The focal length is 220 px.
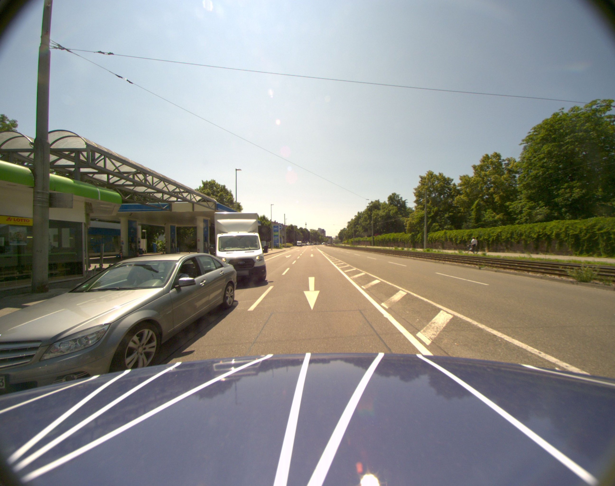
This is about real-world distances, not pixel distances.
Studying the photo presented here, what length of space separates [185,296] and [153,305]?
0.47 m

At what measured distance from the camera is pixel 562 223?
18.4 meters

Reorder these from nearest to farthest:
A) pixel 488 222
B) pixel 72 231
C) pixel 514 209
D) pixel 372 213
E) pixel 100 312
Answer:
pixel 100 312
pixel 72 231
pixel 514 209
pixel 488 222
pixel 372 213

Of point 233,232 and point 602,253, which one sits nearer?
point 233,232

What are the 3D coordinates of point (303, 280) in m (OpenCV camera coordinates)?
(-0.22, 1.58, 9.63)

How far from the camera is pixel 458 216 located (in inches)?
1480

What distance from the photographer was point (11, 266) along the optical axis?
10.8 meters

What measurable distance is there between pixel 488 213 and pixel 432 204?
10.8m

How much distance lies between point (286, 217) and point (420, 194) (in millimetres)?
39623

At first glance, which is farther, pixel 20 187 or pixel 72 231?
pixel 72 231

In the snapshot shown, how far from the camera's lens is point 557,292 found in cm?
690

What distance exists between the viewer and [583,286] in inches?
287

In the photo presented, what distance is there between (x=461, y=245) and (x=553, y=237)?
38.2 feet

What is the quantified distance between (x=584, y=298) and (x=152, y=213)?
28.0 meters

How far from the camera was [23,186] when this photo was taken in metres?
6.52

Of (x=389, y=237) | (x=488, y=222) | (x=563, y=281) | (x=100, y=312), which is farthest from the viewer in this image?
(x=389, y=237)

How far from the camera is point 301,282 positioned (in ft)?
30.6

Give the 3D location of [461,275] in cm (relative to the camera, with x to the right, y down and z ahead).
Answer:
(727, 142, 1031)

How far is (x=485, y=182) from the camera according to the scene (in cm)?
3490

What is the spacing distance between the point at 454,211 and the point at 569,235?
2128 cm

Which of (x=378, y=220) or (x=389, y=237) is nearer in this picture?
(x=389, y=237)

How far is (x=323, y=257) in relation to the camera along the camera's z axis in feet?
79.7

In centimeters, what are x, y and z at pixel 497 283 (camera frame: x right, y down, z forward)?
(732, 148, 837)
